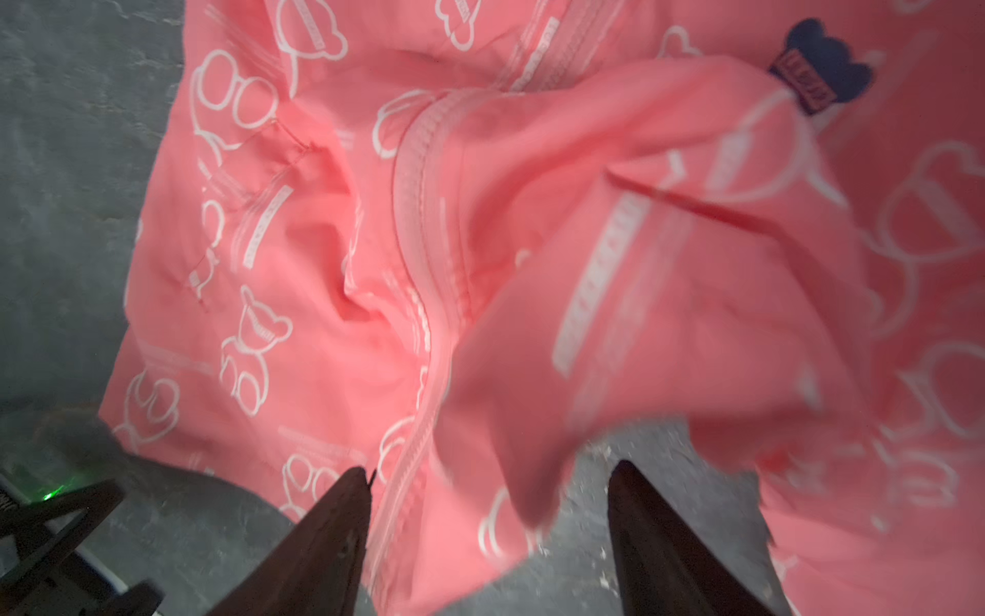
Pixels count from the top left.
(1) The navy bear logo: still ahead of the fingertips after they advance 120 mm in the direction they face?
[A] No
[B] Yes
Solution: A
(2) Gripper needs to go left or right to reach the navy bear logo?
[A] right
[B] left
Solution: A
